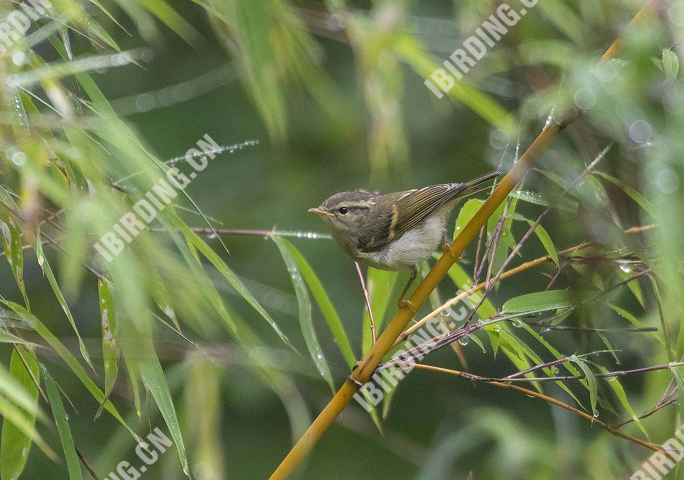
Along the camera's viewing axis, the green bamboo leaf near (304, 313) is 17.3 inches out.
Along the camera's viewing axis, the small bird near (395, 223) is 21.0 inches out.
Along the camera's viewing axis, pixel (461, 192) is 20.3 inches out.
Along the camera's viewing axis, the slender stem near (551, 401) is 15.4 inches out.
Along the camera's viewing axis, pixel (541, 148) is 14.8 inches out.
